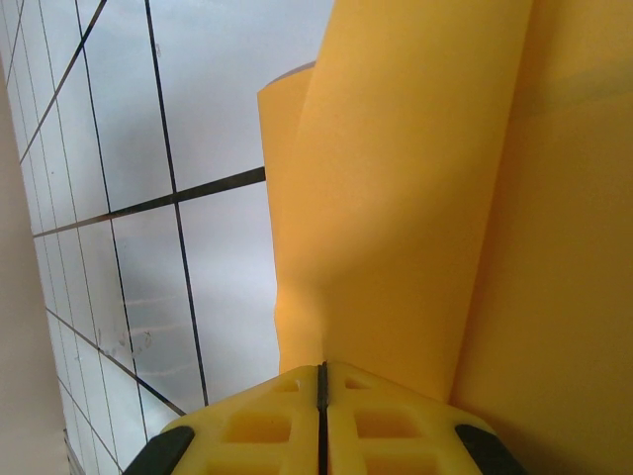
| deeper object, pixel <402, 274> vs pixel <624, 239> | pixel <402, 274> |
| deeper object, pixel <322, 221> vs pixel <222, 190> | pixel <222, 190> |
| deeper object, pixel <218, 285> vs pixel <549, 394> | pixel <218, 285> |
